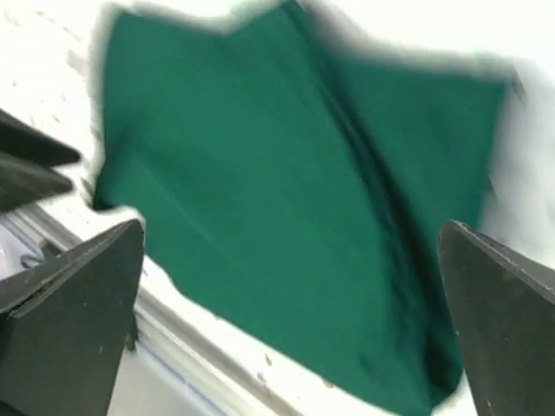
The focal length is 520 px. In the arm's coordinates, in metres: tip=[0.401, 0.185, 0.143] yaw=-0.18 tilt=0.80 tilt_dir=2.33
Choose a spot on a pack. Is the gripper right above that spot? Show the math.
Pack: pixel (297, 203)
Where the gripper would land: (445, 134)
Error right in the image ≈ -0.070 m
Error up in the image ≈ -0.052 m
Image right, in the arm's axes = (cos(yaw), sin(yaw)) = (cos(-0.18), sin(-0.18)) = (0.984, -0.179)
Image up, in the arm's axes = (-sin(yaw), cos(yaw)) = (0.179, 0.984)
Move = error right × image right + error up × image up = -0.070 × (0.984, -0.179) + (-0.052) × (0.179, 0.984) = (-0.078, -0.039) m
Goal = tip + move = (0.401, 0.185) + (-0.078, -0.039) = (0.323, 0.146) m
Length of the move = √((-0.078)² + (-0.039)²) = 0.087 m
Lined up (within 0.02 m)? 0.087 ≥ 0.02, so no
